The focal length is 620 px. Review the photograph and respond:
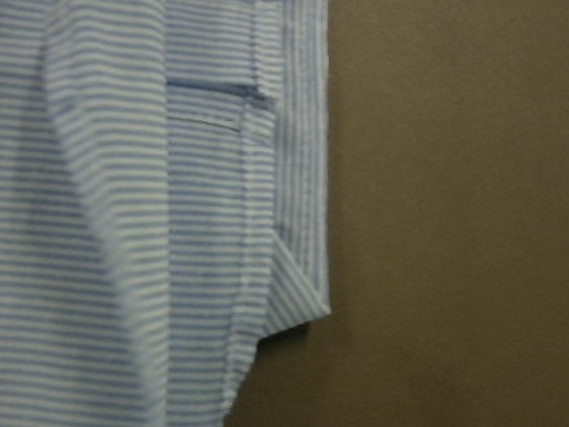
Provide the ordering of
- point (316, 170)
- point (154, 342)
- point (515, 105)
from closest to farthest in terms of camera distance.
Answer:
point (154, 342)
point (316, 170)
point (515, 105)

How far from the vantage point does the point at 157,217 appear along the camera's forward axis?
15.9cm

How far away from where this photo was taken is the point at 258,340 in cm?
17.5

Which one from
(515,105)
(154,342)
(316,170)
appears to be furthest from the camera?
(515,105)

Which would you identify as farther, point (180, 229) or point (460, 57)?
point (460, 57)

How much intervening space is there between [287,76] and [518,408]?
0.121 meters

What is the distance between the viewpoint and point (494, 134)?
0.198 m

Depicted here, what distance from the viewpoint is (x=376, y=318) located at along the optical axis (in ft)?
0.597

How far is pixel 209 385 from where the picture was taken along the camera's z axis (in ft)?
0.541

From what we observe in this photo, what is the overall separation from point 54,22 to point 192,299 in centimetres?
8.1

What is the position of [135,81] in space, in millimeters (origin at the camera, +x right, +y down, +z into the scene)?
(-39, -34, 163)

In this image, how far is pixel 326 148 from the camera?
18.4cm

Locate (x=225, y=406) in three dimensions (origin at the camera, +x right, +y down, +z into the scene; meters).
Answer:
(-0.015, 0.051, 0.166)

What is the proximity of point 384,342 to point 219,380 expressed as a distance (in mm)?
50

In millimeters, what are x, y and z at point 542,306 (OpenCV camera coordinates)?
(80, 29, 192)

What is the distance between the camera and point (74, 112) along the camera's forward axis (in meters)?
0.159

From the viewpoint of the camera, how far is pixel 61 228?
0.158m

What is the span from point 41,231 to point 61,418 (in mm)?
46

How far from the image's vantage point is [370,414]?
17.7 cm

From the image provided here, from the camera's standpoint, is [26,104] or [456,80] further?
[456,80]

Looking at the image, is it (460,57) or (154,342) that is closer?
(154,342)

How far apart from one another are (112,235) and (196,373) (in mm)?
42

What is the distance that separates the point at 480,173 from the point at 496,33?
4.8 cm
